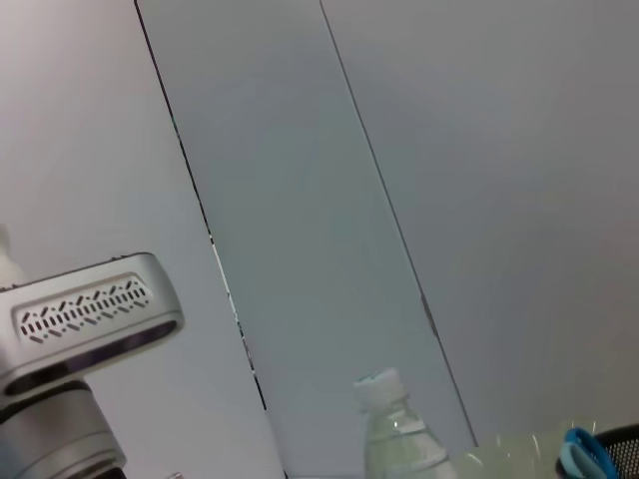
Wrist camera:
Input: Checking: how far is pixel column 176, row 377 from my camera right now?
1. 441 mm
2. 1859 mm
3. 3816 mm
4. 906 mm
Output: 4. 906 mm
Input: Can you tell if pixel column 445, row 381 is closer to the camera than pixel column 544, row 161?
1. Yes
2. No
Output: 2. No
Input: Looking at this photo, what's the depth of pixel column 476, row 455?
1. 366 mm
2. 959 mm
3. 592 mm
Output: 3. 592 mm
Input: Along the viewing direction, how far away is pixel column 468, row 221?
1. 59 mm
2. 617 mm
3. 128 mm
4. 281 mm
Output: 2. 617 mm
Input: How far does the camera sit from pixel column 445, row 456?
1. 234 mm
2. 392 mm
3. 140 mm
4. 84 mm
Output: 2. 392 mm
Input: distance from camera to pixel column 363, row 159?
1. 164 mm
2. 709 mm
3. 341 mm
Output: 2. 709 mm
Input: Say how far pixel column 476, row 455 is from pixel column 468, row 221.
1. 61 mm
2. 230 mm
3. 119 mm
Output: 2. 230 mm
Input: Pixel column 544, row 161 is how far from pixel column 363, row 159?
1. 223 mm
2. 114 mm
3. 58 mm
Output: 1. 223 mm
